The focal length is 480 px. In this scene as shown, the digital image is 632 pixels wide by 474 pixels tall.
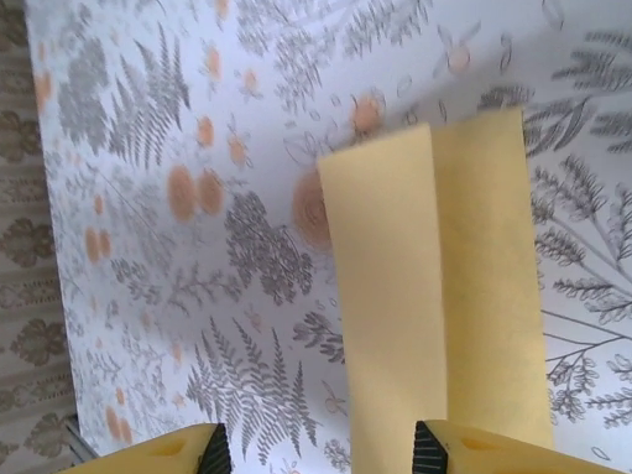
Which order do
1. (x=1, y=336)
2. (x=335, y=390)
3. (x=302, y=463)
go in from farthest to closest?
(x=1, y=336)
(x=302, y=463)
(x=335, y=390)

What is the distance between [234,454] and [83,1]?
0.419 metres

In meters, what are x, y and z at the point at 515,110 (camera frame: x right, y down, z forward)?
(0.069, -0.044, 0.169)

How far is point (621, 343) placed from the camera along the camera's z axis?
0.150 m

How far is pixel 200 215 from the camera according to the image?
13.24 inches

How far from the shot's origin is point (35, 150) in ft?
2.168

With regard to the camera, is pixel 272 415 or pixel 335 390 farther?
pixel 272 415

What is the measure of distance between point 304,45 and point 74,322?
503 millimetres

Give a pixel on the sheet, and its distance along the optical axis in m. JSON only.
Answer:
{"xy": [437, 285], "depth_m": 0.184}

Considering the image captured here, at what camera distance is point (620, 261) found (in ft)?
0.488

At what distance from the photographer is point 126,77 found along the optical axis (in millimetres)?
399

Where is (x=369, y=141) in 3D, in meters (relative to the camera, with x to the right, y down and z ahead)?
(0.024, -0.042, 0.218)

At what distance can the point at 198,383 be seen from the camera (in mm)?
367

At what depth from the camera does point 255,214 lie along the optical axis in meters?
0.289

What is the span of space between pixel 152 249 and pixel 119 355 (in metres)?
0.161

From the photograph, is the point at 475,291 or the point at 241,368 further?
the point at 241,368

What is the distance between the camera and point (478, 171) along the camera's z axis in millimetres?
177

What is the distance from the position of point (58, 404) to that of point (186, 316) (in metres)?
0.458
